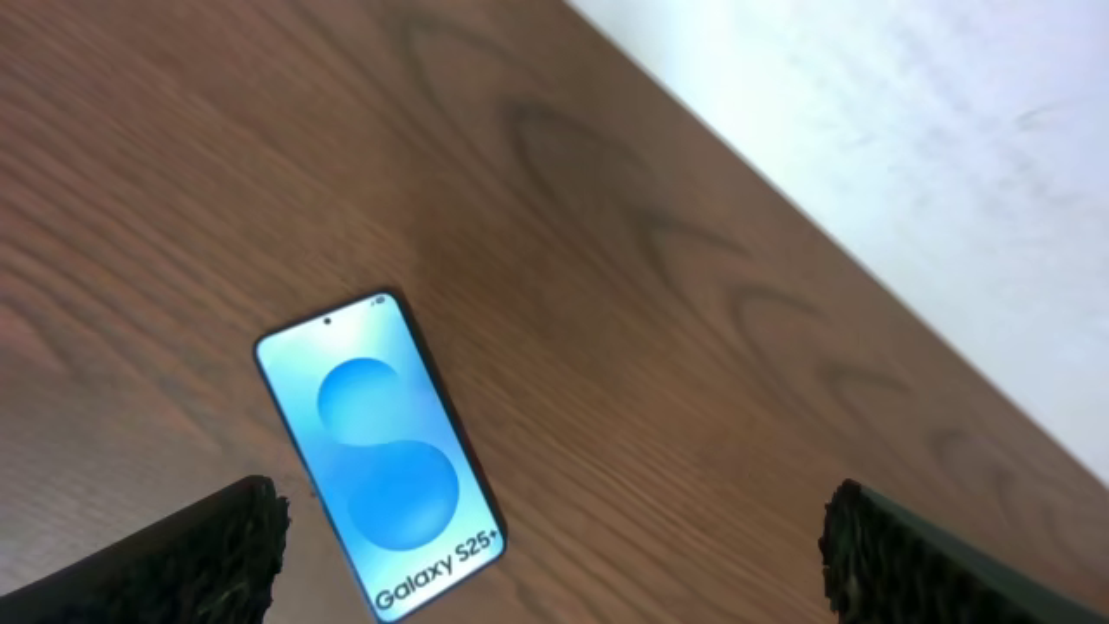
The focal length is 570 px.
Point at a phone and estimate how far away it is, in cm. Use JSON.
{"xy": [349, 366], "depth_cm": 28.7}
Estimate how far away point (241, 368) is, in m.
0.273
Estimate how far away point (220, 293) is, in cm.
27.4
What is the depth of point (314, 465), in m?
0.275
